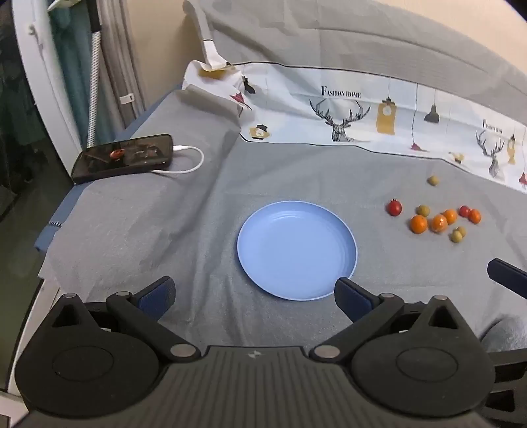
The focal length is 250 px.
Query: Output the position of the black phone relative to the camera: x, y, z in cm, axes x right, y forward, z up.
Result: (-16.1, 31.8, 9.5)
